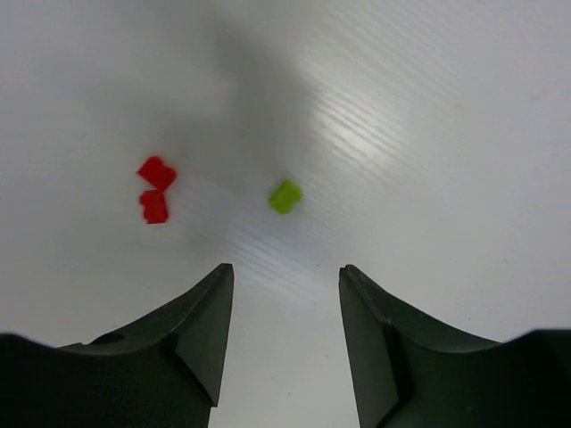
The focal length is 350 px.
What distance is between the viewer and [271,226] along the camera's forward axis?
0.191m

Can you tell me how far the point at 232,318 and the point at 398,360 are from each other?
16.0 centimetres

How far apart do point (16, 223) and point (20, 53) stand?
0.083 m

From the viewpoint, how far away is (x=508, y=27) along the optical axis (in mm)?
158

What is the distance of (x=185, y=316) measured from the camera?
0.088 metres

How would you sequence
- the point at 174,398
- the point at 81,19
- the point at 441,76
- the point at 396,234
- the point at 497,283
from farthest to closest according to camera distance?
1. the point at 497,283
2. the point at 396,234
3. the point at 441,76
4. the point at 81,19
5. the point at 174,398

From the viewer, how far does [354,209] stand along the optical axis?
19.1 centimetres

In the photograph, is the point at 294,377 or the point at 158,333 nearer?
the point at 158,333

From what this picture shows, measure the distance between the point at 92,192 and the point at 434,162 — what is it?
175mm

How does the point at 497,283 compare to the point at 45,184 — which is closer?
the point at 45,184

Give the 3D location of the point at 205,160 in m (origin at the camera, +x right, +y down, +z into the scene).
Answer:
(-0.042, -0.029, 0.172)

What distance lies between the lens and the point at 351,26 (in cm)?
15.3

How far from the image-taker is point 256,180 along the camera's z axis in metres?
0.179

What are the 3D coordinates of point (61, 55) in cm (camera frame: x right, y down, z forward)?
(-9.9, -7.0, 14.8)

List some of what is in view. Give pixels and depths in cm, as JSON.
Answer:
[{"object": "small yellow-green lego", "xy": [285, 196], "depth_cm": 18.1}]

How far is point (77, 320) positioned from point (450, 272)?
22.6 cm

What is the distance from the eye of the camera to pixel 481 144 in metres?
0.181

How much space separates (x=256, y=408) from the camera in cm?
25.1
